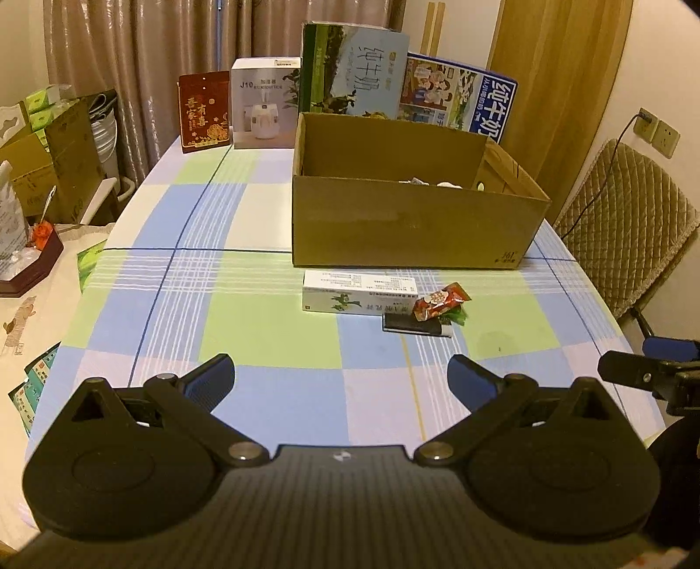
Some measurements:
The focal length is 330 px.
1. What's the depth of the white-green carton at (359, 296) in this frame? Reply in plain English.
Approximately 14.0 inches.
2. How far is point (400, 313) from me, looking through this camera? Reply in plain English.
It's roughly 14.6 inches from the lens.
3. From this vantage point, how far off is point (346, 12)? Reply in plain English.
Its depth is about 44.5 inches.
4. What's the camera depth reading for the open brown cardboard box at (411, 228)? Reply in plain English.
Maybe 15.0 inches.
